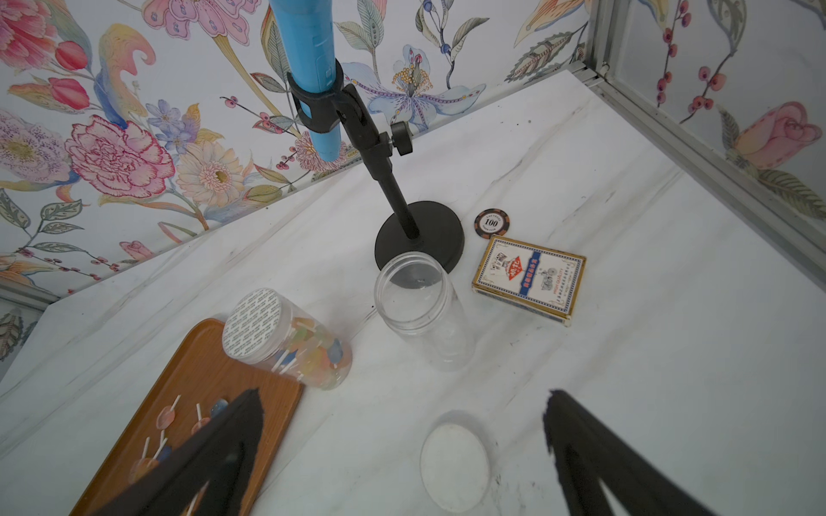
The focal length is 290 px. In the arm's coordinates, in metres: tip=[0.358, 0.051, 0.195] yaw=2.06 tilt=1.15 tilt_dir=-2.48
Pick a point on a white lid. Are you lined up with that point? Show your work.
White lid: at (453, 459)
Spot straight below the gripper: (482, 454)
Offset right in the picture ≈ -0.023 m
Offset up in the picture ≈ -0.003 m
Picture right, in the arm's axes = (cos(yaw), sin(yaw)) = (cos(2.06), sin(2.06)) = (-0.470, 0.883)
Picture up, in the arm's axes = (-sin(yaw), cos(yaw)) = (-0.883, -0.470)
Move = offset right × picture right + offset up × picture up = -0.023 × (-0.470, 0.883) + (-0.003) × (-0.883, -0.470) = (0.013, -0.019) m
Goal = tip + move = (0.358, 0.051) + (0.013, -0.019) = (0.371, 0.032) m
Distance to move = √(0.013² + (-0.019)²) = 0.023 m
Lined up (within 0.02 m)? 0.023 ≥ 0.02, so no
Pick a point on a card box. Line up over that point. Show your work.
Card box: at (528, 277)
Spot straight below the gripper: (482, 454)
Offset right in the picture ≈ 0.065 m
Offset up in the picture ≈ 0.128 m
Picture right, in the arm's axes = (cos(yaw), sin(yaw)) = (cos(2.06), sin(2.06)) = (-0.470, 0.883)
Picture up, in the arm's axes = (-sin(yaw), cos(yaw)) = (-0.883, -0.470)
Move = offset right × picture right + offset up × picture up = 0.065 × (-0.470, 0.883) + 0.128 × (-0.883, -0.470) = (-0.144, -0.003) m
Goal = tip + move = (0.358, 0.051) + (-0.144, -0.003) = (0.214, 0.048) m
Distance to move = √((-0.144)² + (-0.003)²) = 0.144 m
Lined up before the move (within 0.02 m)? 0.144 ≥ 0.02, so no
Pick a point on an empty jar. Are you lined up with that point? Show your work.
Empty jar: at (424, 313)
Spot straight below the gripper: (482, 454)
Offset right in the picture ≈ -0.010 m
Offset up in the picture ≈ 0.063 m
Picture right, in the arm's axes = (cos(yaw), sin(yaw)) = (cos(2.06), sin(2.06)) = (-0.470, 0.883)
Picture up, in the arm's axes = (-sin(yaw), cos(yaw)) = (-0.883, -0.470)
Move = offset right × picture right + offset up × picture up = -0.010 × (-0.470, 0.883) + 0.063 × (-0.883, -0.470) = (-0.051, -0.038) m
Goal = tip + move = (0.358, 0.051) + (-0.051, -0.038) = (0.307, 0.013) m
Distance to move = √((-0.051)² + (-0.038)²) = 0.064 m
Lined up (within 0.02 m)? 0.064 ≥ 0.02, so no
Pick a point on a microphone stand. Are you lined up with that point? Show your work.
Microphone stand: at (417, 236)
Spot straight below the gripper: (482, 454)
Offset right in the picture ≈ -0.041 m
Offset up in the picture ≈ 0.199 m
Picture right, in the arm's axes = (cos(yaw), sin(yaw)) = (cos(2.06), sin(2.06)) = (-0.470, 0.883)
Picture up, in the arm's axes = (-sin(yaw), cos(yaw)) = (-0.883, -0.470)
Move = offset right × picture right + offset up × picture up = -0.041 × (-0.470, 0.883) + 0.199 × (-0.883, -0.470) = (-0.156, -0.130) m
Goal = tip + move = (0.358, 0.051) + (-0.156, -0.130) = (0.202, -0.079) m
Distance to move = √((-0.156)² + (-0.130)²) = 0.203 m
Lined up (within 0.02 m)? 0.203 ≥ 0.02, so no
